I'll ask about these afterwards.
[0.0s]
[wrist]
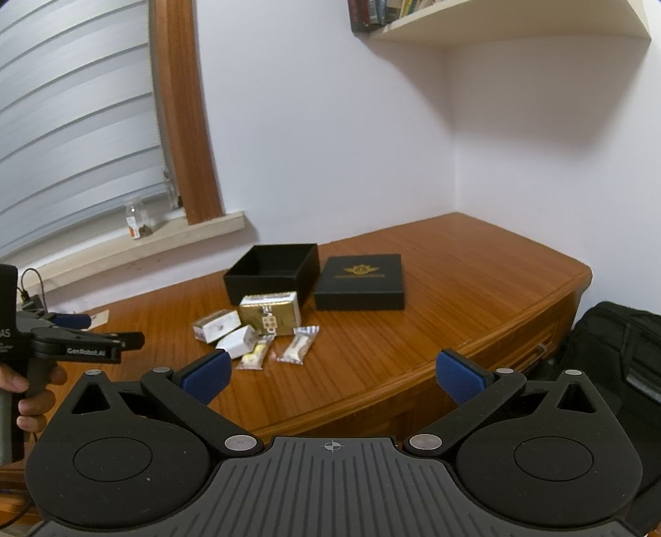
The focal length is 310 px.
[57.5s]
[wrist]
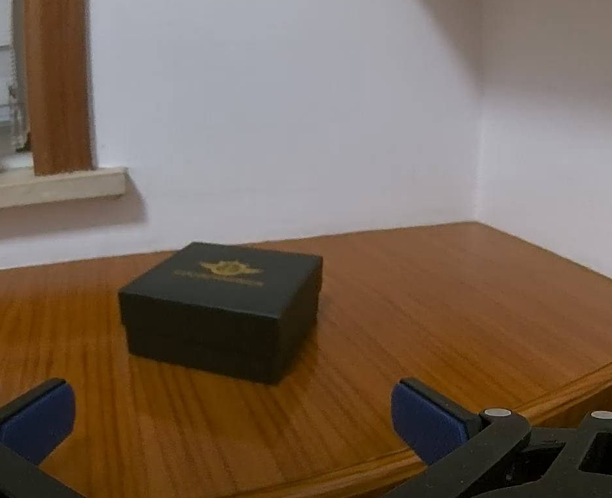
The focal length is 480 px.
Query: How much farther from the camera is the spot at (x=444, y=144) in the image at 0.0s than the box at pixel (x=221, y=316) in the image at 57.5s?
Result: 400 mm
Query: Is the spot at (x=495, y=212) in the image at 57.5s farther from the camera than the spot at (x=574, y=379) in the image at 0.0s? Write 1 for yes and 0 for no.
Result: 1
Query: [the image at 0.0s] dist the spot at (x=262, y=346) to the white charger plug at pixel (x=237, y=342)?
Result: ~35 mm
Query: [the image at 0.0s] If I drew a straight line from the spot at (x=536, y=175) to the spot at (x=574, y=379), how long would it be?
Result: ~643 mm
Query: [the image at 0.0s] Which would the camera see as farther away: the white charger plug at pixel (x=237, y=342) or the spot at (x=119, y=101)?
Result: the spot at (x=119, y=101)
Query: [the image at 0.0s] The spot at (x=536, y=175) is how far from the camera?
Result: ~544 mm
